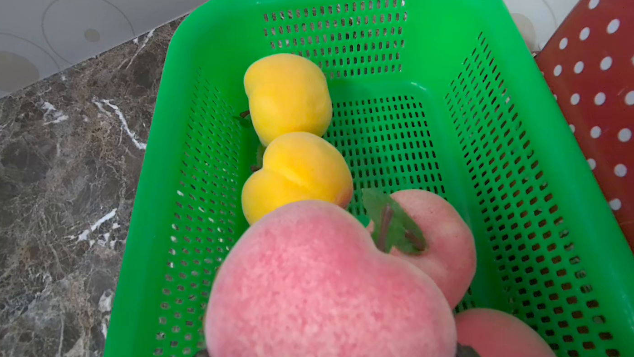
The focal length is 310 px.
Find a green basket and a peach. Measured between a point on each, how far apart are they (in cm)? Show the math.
Green basket: pixel (449, 122), depth ≈ 29.5 cm
Peach: pixel (331, 336), depth ≈ 7.2 cm
Difference in the image plane ≈ 14.5 cm
Depth difference = 29.5 - 7.2 = 22.3 cm
Straight-line distance = sqrt(difference in the image plane^2 + depth difference^2) = sqrt(14.5^2 + 22.3^2) = 26.6 cm
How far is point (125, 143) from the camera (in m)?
0.325
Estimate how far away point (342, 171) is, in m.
0.217
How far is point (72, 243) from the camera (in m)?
0.280
